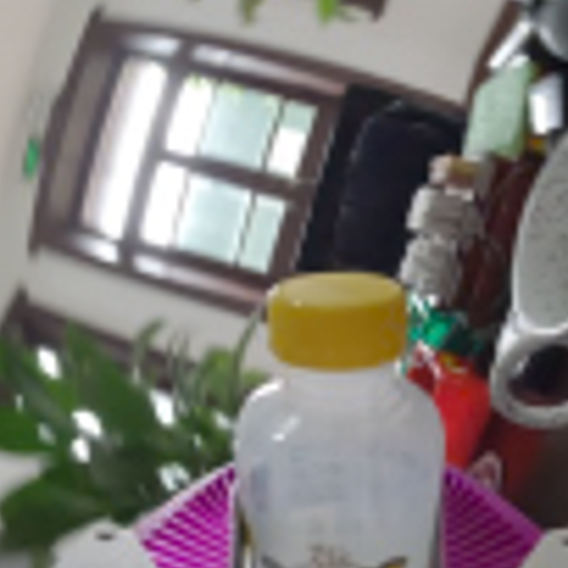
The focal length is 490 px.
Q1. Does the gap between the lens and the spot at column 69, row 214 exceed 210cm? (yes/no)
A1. Yes

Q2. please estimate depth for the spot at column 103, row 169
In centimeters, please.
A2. About 362.8cm

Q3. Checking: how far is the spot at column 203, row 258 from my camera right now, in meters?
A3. About 3.709m

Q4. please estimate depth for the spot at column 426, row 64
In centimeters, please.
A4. About 294.1cm

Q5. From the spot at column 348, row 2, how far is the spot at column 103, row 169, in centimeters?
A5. About 223.6cm

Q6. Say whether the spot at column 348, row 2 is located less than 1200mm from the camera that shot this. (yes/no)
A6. No

